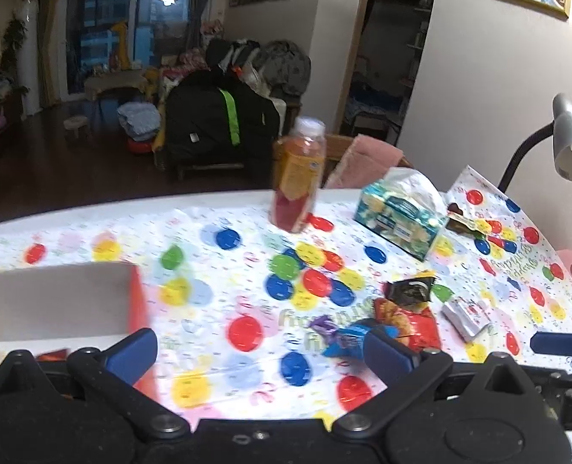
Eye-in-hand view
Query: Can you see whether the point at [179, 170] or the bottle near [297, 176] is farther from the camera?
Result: Farther: the point at [179, 170]
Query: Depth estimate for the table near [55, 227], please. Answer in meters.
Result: Depth: 0.440m.
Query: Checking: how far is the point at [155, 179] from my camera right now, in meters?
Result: It's 2.015m away.
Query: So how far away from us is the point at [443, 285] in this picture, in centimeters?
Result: 49.1cm, roughly.
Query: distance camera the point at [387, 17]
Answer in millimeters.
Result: It's roughly 3269mm from the lens.
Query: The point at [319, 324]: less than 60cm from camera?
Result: Yes.
